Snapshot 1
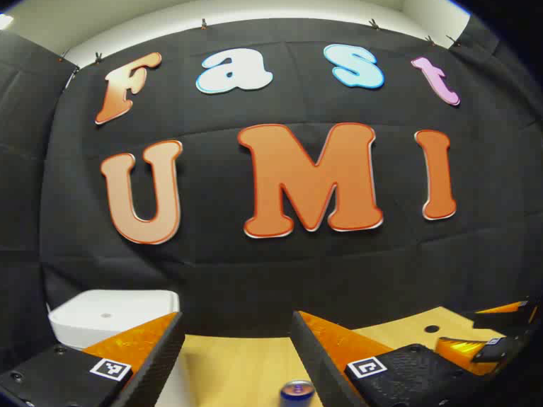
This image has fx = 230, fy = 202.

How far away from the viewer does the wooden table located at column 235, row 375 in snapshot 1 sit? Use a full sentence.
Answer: Along the camera's viewing axis, the wooden table located at column 235, row 375 in snapshot 1 is 40.3 centimeters out.
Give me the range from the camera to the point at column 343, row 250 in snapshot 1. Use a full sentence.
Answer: The distance between the lens and the point at column 343, row 250 in snapshot 1 is 59.5 centimeters.
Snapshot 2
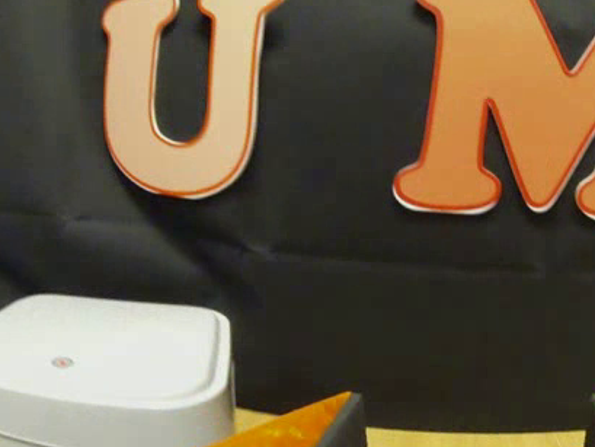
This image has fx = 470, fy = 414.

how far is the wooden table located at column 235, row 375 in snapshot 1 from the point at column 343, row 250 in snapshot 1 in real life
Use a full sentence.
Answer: The real-world distance between the point at column 343, row 250 in snapshot 1 and the wooden table located at column 235, row 375 in snapshot 1 is approximately 47.3 centimeters.
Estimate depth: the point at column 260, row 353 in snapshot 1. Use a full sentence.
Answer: The point at column 260, row 353 in snapshot 1 sits 51.0 centimeters from the camera.
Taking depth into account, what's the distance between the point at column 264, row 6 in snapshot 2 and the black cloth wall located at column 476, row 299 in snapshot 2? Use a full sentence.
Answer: The distance of the point at column 264, row 6 in snapshot 2 from the black cloth wall located at column 476, row 299 in snapshot 2 is about 51.4 centimeters.
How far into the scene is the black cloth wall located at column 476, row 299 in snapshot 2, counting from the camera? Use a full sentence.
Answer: The distance between the camera and the black cloth wall located at column 476, row 299 in snapshot 2 comes out to 55.0 centimeters.
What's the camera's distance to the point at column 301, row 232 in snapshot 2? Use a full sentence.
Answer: From where the picture was taken, the point at column 301, row 232 in snapshot 2 is about 61.0 centimeters away.
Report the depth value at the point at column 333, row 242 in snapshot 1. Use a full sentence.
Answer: From the lens, the point at column 333, row 242 in snapshot 1 is about 59.6 centimeters away.
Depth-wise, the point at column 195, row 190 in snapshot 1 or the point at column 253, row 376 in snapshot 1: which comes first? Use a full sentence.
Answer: In the depth comparison of the point at column 195, row 190 in snapshot 1 and the point at column 253, row 376 in snapshot 1, the closer one is the point at column 253, row 376 in snapshot 1.
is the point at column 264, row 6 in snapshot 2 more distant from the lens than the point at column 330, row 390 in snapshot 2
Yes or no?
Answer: no
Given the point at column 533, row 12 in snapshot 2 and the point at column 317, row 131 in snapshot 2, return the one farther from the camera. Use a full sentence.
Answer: Of the point at column 533, row 12 in snapshot 2 and the point at column 317, row 131 in snapshot 2, the one with the larger depth is the point at column 317, row 131 in snapshot 2.
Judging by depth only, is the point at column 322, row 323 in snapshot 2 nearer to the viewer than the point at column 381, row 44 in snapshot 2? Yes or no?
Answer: no
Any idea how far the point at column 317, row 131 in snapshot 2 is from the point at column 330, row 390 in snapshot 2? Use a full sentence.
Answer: A straight line from the point at column 317, row 131 in snapshot 2 to the point at column 330, row 390 in snapshot 2 would be 41.7 centimeters long.
